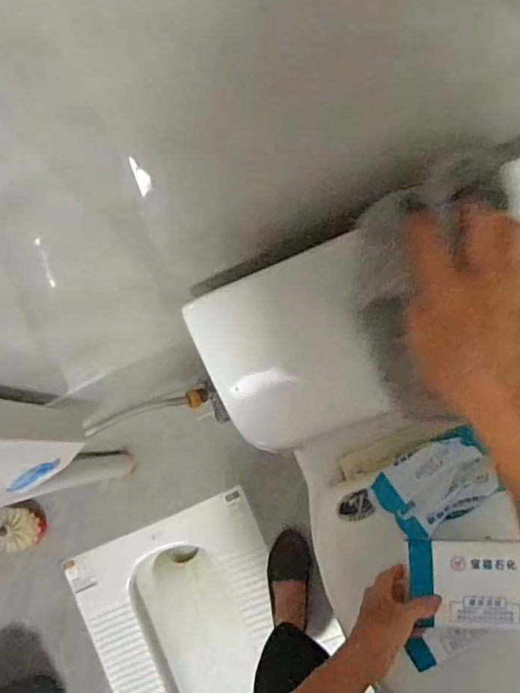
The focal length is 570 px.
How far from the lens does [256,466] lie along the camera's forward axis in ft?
3.864

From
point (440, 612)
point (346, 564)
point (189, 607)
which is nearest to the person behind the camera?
point (440, 612)

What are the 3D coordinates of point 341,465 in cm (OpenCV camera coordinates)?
(11.0, 16.4, 75.9)

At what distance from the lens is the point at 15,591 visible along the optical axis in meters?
1.216

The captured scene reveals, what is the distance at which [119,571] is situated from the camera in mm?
1169

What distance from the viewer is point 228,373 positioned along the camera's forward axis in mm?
469

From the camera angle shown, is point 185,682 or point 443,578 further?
point 185,682

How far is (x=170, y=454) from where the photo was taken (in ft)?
3.882

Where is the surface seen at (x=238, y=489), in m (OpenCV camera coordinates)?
(-0.047, 0.307, 1.179)

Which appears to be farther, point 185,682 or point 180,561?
point 180,561

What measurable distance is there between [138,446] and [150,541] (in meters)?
0.202

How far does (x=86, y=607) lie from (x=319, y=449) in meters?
0.738

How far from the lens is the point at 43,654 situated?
117.8cm

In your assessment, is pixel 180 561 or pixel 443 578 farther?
pixel 180 561

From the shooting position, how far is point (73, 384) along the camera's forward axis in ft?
2.283

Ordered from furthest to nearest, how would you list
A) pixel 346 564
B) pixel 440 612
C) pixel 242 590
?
1. pixel 242 590
2. pixel 346 564
3. pixel 440 612

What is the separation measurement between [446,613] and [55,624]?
97.4 centimetres

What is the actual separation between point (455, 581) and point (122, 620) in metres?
0.843

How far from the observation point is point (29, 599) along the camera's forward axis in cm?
121.4

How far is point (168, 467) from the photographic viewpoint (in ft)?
3.883

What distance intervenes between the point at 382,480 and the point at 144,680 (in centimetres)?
83.4

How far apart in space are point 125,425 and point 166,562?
365 millimetres

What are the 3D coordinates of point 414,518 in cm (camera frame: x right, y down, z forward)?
(17.7, 19.9, 63.3)
